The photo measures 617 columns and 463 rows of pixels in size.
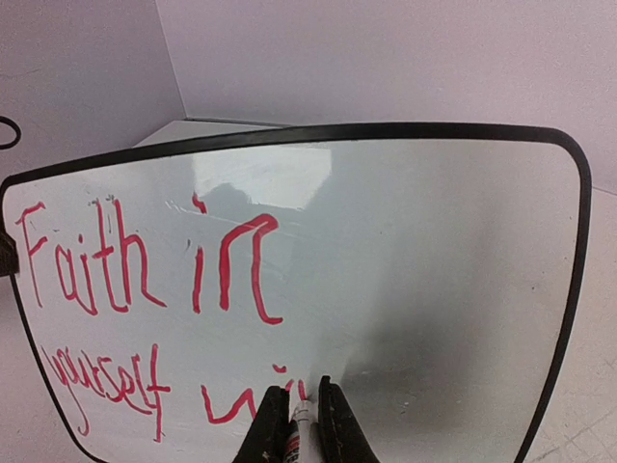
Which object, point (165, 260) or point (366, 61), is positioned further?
point (366, 61)

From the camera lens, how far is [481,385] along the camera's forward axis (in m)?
0.110

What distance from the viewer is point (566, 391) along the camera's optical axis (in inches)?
7.61

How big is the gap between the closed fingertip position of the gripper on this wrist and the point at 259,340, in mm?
36

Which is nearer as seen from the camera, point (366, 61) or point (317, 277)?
point (317, 277)

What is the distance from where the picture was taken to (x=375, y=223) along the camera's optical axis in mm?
105

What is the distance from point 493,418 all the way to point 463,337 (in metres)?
0.048

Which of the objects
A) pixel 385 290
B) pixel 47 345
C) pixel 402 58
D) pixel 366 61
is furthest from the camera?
pixel 366 61

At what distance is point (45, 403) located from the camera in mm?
236

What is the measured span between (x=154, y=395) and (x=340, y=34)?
54.5 cm

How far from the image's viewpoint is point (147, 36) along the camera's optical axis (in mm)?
620

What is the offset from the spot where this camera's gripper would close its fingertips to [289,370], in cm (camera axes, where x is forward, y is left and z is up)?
(2.9, 0.7, -0.2)

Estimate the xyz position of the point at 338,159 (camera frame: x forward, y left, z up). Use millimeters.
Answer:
(103, -12, 24)

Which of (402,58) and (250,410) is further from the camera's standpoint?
(402,58)

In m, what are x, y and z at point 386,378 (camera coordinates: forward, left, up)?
(0.117, -0.032, -0.055)

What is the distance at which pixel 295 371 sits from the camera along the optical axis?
123 mm

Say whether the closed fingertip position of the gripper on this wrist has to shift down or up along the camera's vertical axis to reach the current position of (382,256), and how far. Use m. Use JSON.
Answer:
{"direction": "up", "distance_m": 0.044}

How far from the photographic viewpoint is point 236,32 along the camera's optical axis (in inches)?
22.08

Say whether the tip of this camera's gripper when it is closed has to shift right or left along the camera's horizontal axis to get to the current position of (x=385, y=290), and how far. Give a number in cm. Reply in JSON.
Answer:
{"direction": "right", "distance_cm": 2.6}

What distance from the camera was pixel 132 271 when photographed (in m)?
0.127

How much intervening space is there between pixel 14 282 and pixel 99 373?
78 mm

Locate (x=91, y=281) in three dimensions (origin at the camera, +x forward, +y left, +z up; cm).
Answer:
(13.4, 9.8, -2.2)

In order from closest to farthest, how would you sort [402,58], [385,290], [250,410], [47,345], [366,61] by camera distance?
[385,290]
[250,410]
[47,345]
[402,58]
[366,61]

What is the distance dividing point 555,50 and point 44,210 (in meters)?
0.568

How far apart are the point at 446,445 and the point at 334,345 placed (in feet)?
0.245

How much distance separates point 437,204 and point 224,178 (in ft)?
0.235

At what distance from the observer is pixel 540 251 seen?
97 millimetres
